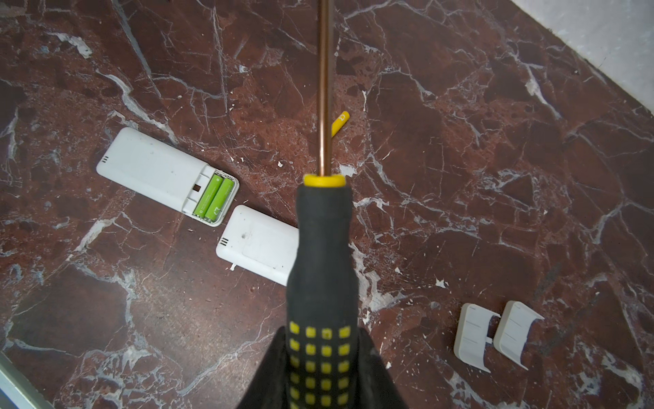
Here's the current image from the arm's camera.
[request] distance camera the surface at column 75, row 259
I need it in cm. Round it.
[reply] 23
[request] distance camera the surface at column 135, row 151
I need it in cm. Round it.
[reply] 23
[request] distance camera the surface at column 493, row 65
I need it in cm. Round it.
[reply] 32
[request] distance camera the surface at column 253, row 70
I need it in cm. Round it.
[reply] 28
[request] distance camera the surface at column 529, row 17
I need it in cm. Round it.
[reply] 34
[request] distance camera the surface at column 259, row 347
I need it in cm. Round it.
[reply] 23
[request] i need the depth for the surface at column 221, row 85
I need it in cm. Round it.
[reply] 28
